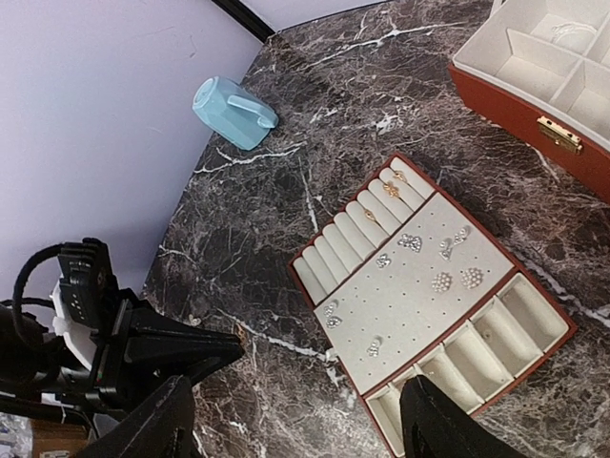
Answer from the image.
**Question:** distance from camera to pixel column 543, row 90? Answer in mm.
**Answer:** 217 millimetres.

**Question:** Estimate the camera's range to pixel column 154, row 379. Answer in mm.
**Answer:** Somewhere near 198 millimetres.

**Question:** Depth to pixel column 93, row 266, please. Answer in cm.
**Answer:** 15.5 centimetres.

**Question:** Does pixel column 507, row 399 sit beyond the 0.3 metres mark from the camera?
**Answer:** no

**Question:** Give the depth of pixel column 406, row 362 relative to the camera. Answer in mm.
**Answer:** 214 millimetres, roughly.

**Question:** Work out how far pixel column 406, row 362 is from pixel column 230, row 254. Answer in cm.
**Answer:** Around 28.8 centimetres.

